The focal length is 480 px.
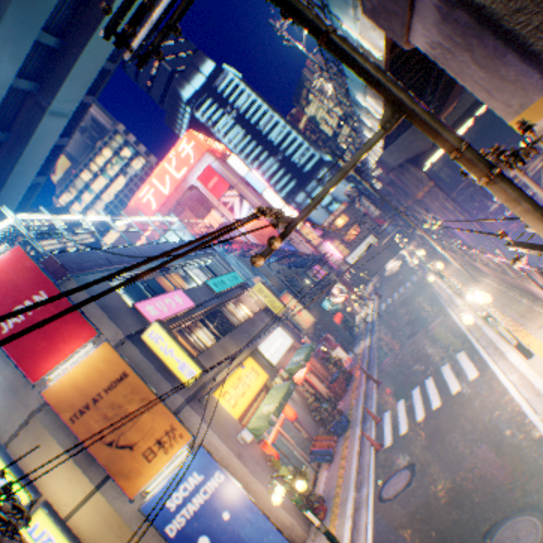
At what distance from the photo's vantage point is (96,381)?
49.0 ft

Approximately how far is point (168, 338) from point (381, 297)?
38840mm

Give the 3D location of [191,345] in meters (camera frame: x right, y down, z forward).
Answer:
(-3.59, 3.24, 20.58)

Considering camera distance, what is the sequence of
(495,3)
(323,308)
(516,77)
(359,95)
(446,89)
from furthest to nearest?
(323,308) → (446,89) → (359,95) → (516,77) → (495,3)

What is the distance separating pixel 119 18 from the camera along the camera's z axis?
5518 millimetres

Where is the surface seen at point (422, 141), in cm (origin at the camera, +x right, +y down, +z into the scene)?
(1118, -985, 3831)

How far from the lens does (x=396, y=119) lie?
516 cm

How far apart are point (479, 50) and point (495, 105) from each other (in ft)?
6.34

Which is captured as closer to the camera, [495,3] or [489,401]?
[495,3]

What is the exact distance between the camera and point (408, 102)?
507 centimetres

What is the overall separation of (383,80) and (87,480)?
13.8 meters

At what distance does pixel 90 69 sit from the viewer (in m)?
26.5

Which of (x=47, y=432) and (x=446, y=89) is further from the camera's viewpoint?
(x=446, y=89)

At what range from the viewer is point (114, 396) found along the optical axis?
49.0ft

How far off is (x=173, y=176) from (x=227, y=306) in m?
43.6

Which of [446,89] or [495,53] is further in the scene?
[446,89]

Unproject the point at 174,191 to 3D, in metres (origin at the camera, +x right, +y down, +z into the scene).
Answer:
(-13.99, -11.31, 66.89)

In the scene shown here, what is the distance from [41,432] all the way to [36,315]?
375cm

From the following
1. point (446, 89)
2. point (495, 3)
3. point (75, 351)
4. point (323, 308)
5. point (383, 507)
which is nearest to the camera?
point (495, 3)

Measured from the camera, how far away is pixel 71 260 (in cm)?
1709

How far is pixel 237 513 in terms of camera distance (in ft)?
48.3

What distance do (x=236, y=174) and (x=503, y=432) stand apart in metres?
57.1

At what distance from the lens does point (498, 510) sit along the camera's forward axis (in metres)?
10.1
